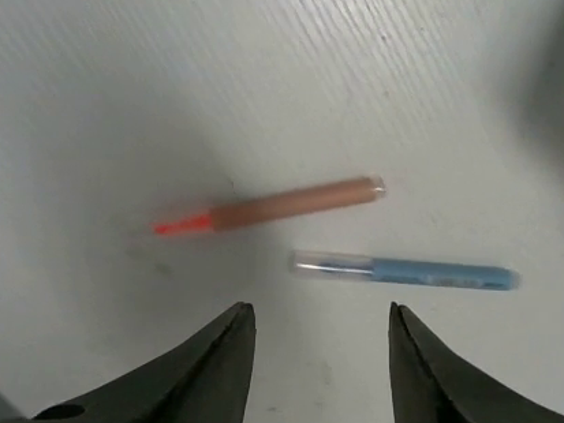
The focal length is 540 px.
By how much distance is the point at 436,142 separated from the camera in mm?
249

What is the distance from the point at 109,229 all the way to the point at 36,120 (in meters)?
0.054

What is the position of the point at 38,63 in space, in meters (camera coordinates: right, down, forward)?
(-0.097, -0.059, 0.231)

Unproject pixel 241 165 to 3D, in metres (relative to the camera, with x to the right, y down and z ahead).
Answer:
(-0.018, -0.020, 0.248)

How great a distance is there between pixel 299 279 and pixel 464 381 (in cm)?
18.2

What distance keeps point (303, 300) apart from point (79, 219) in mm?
111

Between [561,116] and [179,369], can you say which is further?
[561,116]

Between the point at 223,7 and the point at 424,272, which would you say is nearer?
the point at 223,7

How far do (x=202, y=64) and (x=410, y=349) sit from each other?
0.168 metres

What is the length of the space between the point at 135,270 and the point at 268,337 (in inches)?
2.89

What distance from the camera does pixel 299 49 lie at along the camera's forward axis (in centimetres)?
23.4

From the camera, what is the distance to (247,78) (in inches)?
9.31

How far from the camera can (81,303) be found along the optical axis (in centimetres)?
26.4

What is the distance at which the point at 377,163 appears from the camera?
0.822 ft

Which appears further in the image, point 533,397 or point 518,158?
point 533,397

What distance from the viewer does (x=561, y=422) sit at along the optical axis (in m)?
0.069

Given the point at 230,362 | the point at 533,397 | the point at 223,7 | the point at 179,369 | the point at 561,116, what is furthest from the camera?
the point at 533,397

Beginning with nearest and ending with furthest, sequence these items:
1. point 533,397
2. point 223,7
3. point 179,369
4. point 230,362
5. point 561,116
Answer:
point 179,369 < point 230,362 < point 223,7 < point 561,116 < point 533,397

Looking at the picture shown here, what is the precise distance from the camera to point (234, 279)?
264mm

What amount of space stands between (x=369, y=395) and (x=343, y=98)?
162 millimetres

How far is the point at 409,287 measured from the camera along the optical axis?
0.271 meters

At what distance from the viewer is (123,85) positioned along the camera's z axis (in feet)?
0.771

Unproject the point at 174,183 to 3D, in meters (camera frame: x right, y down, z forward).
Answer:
(-0.048, -0.012, 0.248)
